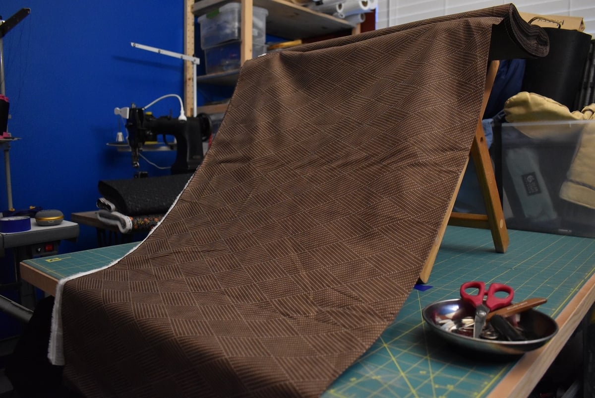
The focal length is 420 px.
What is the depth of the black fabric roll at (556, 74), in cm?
136.0
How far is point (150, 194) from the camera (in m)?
1.266
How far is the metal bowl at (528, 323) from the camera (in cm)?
49.1
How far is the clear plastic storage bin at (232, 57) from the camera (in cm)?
197.2
